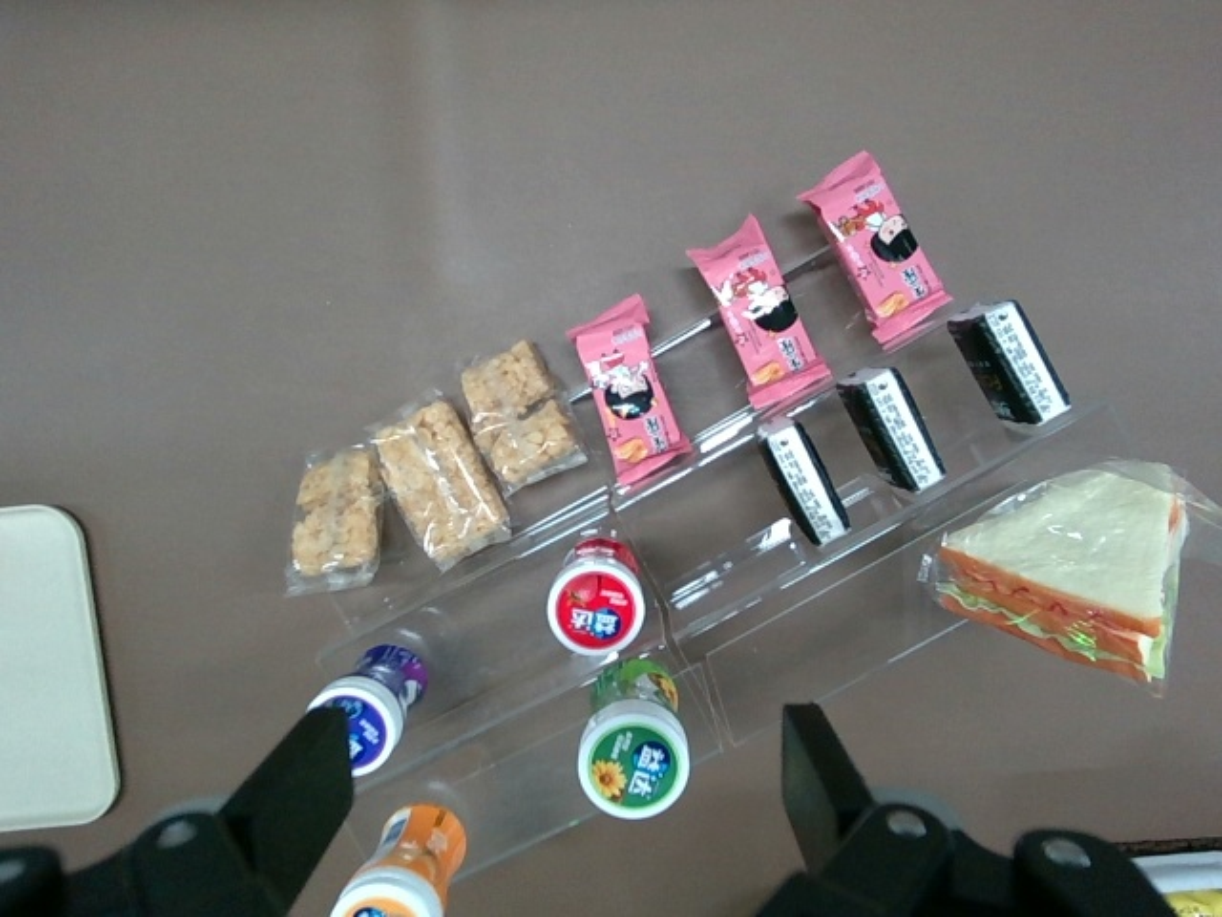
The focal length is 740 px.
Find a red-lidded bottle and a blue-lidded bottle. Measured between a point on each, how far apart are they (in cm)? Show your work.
Red-lidded bottle: pixel (594, 597), depth: about 41.6 cm
Blue-lidded bottle: pixel (363, 717), depth: about 42.5 cm
Difference across the image: about 15.2 cm
Depth difference = 42.5 - 41.6 = 0.9 cm
Distance = sqrt(difference across the image^2 + depth difference^2) = sqrt(15.2^2 + 0.9^2) = 15.2 cm
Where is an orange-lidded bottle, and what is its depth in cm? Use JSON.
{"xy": [398, 883], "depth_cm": 37.1}
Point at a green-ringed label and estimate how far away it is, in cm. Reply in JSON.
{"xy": [634, 753], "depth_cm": 35.9}
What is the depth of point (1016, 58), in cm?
55.2
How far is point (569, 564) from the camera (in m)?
0.441
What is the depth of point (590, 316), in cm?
57.3
